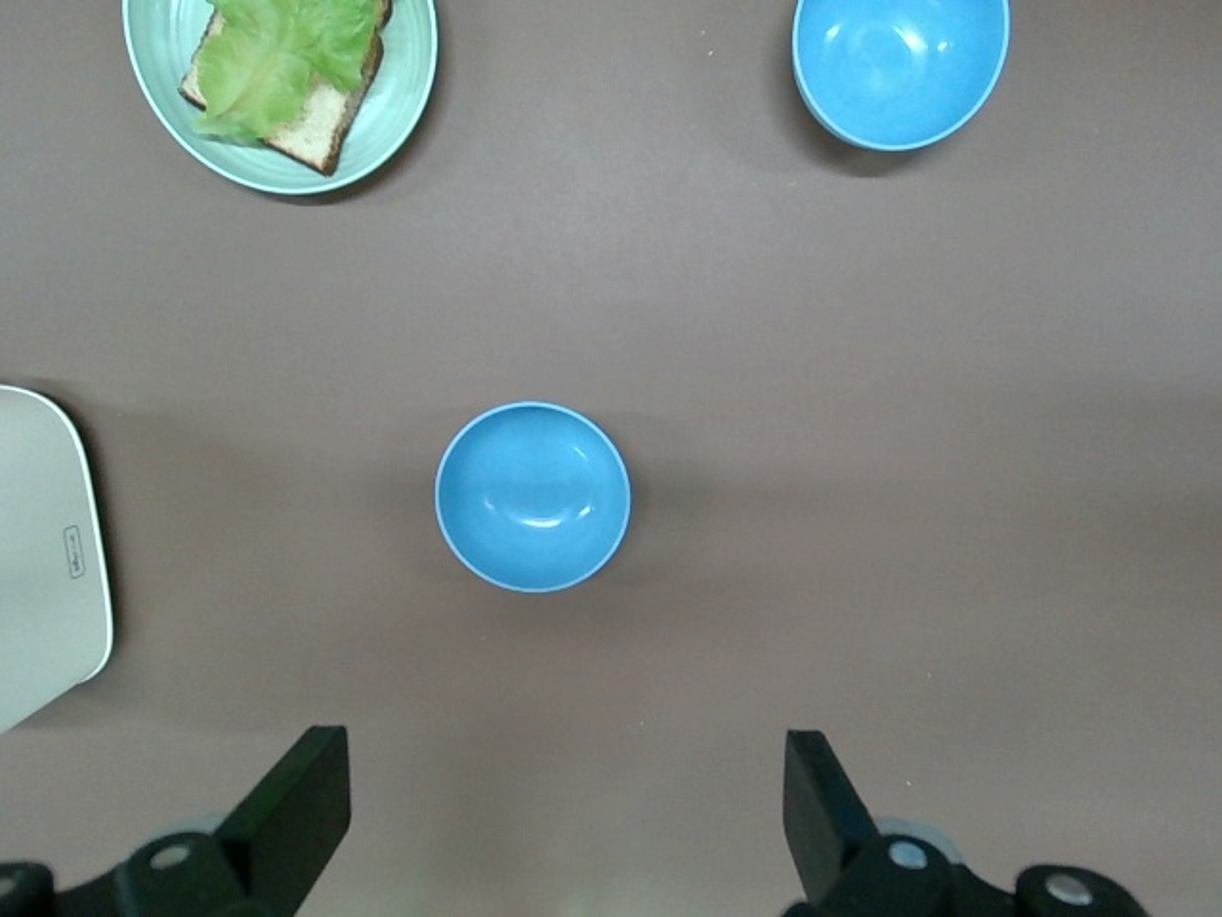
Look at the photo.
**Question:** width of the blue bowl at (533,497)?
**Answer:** About 137 millimetres across.

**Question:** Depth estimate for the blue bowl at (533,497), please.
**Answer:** About 550 millimetres.

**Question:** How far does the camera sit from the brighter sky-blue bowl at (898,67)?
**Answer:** It's about 496 millimetres away.

